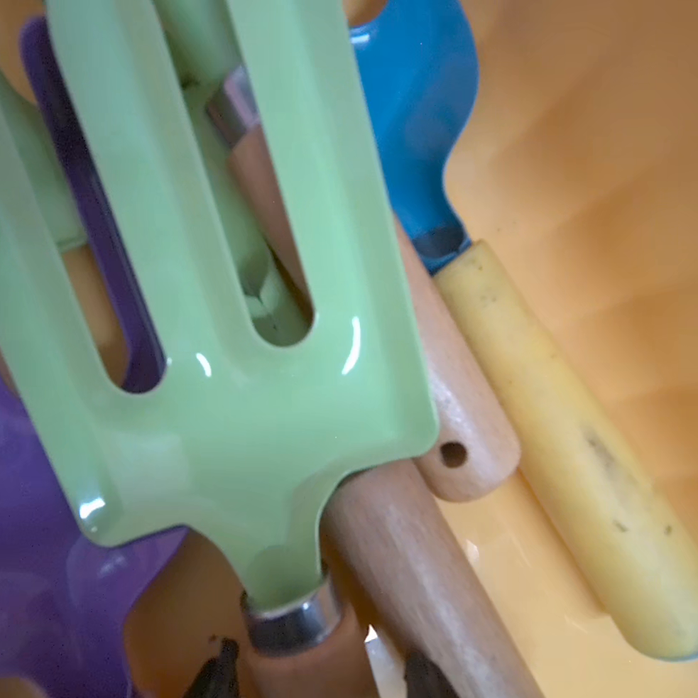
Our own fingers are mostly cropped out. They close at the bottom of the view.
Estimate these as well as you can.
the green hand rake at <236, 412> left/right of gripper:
Left.
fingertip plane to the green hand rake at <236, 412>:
0.4 in.
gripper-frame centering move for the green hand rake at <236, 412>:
0.5 in left / 2.1 in up.
